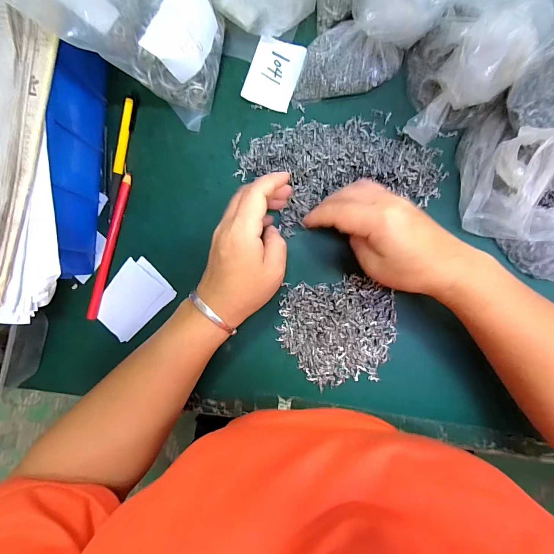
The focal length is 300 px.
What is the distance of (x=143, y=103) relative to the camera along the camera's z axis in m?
0.33

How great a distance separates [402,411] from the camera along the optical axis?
30.0 centimetres

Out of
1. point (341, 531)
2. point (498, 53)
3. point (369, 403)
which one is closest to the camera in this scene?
point (341, 531)

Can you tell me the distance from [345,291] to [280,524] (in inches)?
7.63

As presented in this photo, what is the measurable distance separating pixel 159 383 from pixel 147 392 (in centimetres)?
1.1

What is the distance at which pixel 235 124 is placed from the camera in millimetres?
319

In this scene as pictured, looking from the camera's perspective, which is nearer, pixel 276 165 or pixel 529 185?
pixel 529 185

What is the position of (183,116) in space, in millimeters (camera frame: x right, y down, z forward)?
(-100, -171, 320)

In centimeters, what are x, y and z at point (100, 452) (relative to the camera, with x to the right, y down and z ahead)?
(-12.7, 12.7, 21.8)

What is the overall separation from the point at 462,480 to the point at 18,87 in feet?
1.36

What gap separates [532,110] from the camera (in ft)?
0.84

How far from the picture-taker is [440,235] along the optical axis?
0.24 metres

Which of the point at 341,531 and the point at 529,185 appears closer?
the point at 341,531

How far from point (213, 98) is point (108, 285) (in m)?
0.23

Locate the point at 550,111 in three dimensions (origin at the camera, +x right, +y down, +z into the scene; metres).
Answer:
(0.227, -0.138, 0.251)

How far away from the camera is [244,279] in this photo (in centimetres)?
23.7

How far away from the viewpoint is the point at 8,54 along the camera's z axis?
0.23 m

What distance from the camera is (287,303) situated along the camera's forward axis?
30.9 centimetres

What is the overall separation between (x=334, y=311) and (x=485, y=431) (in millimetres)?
187

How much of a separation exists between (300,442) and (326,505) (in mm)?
42

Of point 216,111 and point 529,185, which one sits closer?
point 529,185

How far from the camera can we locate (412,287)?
239 millimetres

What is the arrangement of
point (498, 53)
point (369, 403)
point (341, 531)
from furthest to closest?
point (369, 403) > point (498, 53) > point (341, 531)
